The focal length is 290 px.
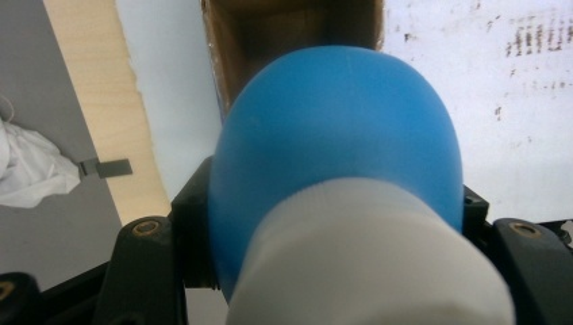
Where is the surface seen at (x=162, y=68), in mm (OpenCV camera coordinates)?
(-142, -108, 335)

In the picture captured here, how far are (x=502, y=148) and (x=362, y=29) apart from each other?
0.941ft

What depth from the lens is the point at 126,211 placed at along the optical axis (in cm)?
40.7

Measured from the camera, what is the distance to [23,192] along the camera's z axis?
1076 millimetres

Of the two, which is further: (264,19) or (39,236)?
(39,236)

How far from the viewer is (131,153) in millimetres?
378

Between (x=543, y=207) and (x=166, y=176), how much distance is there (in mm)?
504

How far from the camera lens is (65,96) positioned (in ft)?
3.323

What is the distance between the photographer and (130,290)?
0.211ft

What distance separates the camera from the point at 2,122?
101.8 cm

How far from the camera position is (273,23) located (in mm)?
309

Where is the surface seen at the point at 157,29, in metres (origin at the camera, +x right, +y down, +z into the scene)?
(-0.144, -0.148, 0.324)

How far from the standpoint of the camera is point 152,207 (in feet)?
1.320

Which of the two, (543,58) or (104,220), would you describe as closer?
(543,58)

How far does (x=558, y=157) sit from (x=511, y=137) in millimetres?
72

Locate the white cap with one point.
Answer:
[368,262]

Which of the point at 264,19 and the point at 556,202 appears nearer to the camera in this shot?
the point at 264,19

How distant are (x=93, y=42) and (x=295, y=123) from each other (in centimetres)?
36.3
